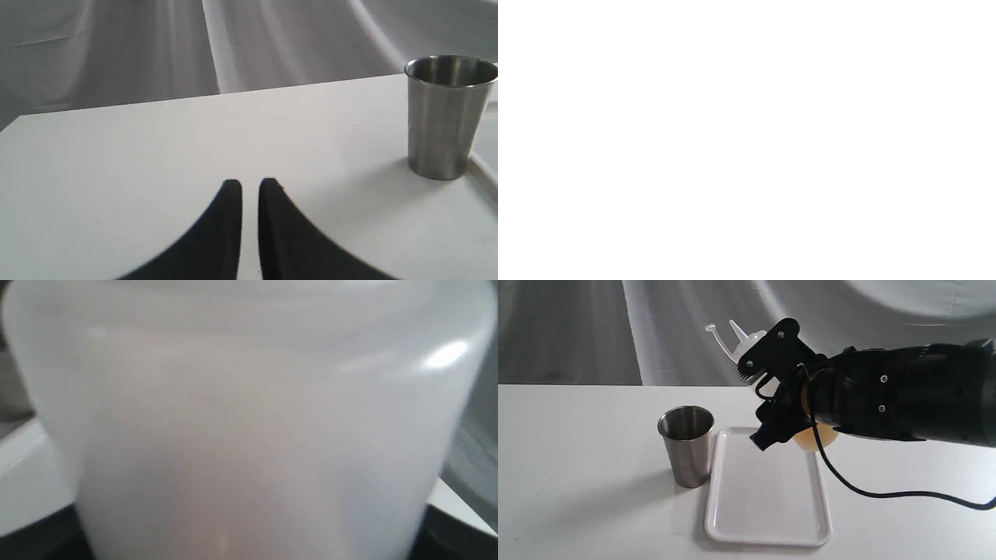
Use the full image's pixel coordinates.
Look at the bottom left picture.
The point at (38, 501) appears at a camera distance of 251 mm.
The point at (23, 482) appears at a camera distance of 251 mm.
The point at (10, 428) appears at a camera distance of 256 mm.
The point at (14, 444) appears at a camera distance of 250 mm.
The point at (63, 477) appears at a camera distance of 266 mm.
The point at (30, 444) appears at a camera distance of 257 mm.
